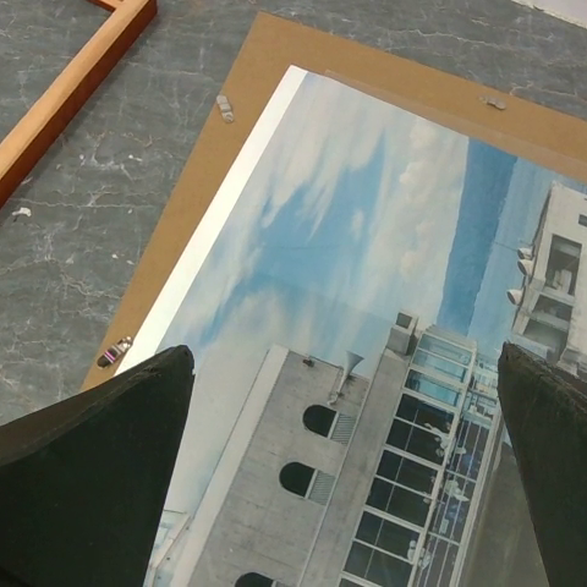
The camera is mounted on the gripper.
left/right distance from the fingertips to the small metal clip seen at (121,347)
1) right by 13 cm 2) left by 13 cm
Answer:
2) left by 13 cm
How much left-right adjustment before the fingers are lined up with the brown board seen at (531,131)?
1) right by 15 cm 2) left by 15 cm
Answer:
1) right by 15 cm
If the gripper moves 50 cm in the direction it points, is it still short of the brown board seen at (531,131), or not?
1) No 2) Yes
Answer:
1) No
Find the depth of the small metal clip seen at (121,347).
1) 99 cm 2) 45 cm 3) 31 cm 4) 67 cm
Answer:
3) 31 cm
